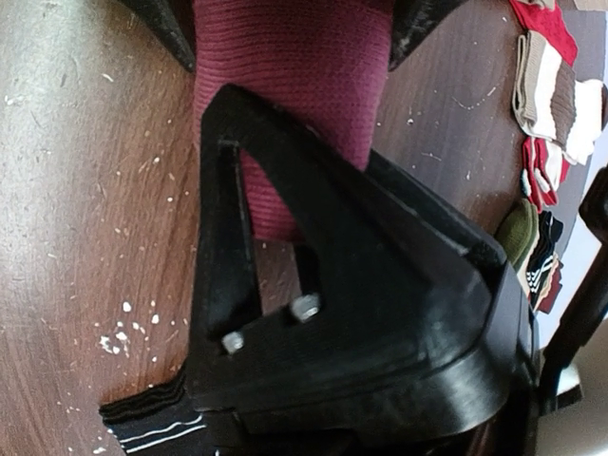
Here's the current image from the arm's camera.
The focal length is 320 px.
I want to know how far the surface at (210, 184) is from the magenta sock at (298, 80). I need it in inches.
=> 1.3 inches
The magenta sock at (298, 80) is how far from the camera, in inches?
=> 2.6 inches
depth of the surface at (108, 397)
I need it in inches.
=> 4.6 inches
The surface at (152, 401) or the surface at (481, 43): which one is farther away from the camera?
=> The surface at (481, 43)
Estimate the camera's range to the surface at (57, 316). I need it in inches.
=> 3.8 inches
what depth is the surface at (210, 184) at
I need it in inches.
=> 2.9 inches
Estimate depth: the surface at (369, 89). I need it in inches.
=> 2.8 inches
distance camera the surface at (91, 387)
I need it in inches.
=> 4.4 inches
